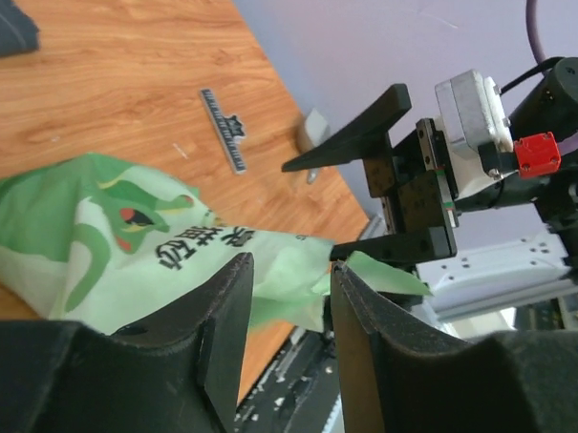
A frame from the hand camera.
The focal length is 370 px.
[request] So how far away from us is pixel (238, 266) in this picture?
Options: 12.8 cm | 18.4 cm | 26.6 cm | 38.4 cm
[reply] 12.8 cm
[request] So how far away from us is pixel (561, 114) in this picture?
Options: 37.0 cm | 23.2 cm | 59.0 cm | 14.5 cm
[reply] 23.2 cm
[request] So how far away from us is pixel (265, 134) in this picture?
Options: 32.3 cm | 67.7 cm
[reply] 67.7 cm
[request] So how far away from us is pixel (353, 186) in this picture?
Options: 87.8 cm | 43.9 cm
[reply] 87.8 cm
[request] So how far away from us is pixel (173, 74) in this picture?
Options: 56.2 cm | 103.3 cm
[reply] 56.2 cm
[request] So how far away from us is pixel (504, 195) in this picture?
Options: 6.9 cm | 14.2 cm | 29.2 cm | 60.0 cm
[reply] 29.2 cm
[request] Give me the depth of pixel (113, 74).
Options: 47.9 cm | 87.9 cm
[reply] 47.9 cm
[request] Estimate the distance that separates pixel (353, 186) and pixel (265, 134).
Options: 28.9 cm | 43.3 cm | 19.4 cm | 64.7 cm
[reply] 28.9 cm
